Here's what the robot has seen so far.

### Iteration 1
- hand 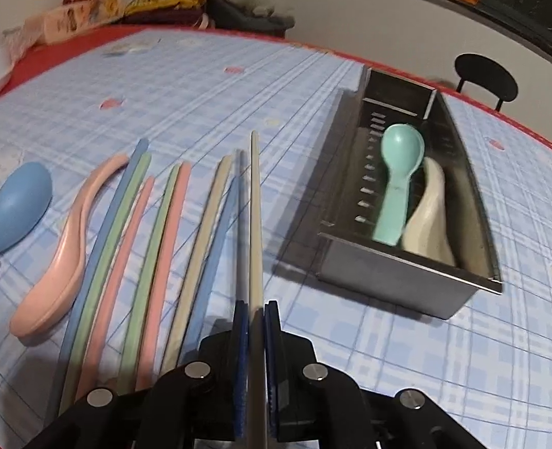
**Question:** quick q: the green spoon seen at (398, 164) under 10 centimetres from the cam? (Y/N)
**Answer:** N.


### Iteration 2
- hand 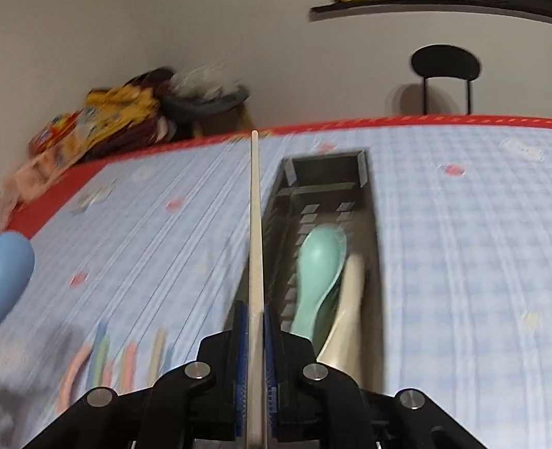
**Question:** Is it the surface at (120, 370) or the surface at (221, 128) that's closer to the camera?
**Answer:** The surface at (120, 370), I think.

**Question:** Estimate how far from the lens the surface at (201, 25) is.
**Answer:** Roughly 107.8 centimetres from the viewpoint.

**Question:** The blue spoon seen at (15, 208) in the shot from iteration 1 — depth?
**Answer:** 14.1 centimetres from the camera.

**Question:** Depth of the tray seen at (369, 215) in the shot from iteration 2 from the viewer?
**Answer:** It's roughly 24.8 centimetres from the lens.

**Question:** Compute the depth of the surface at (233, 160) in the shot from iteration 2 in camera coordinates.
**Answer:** It's roughly 47.8 centimetres from the lens.

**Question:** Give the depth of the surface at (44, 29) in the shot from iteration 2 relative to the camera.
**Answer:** Looks like 70.2 centimetres.

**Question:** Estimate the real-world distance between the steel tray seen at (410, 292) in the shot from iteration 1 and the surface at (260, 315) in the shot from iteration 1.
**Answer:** Just about 7.7 centimetres.

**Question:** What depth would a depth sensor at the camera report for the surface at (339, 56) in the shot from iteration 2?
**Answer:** Depth: 106.4 centimetres.

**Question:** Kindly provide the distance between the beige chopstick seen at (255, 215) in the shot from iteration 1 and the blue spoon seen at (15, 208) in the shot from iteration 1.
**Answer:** Straight line: 14.6 centimetres.

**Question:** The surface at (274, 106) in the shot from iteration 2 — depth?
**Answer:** 124.6 centimetres or so.

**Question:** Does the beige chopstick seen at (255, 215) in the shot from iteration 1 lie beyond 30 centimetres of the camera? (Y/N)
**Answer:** N.

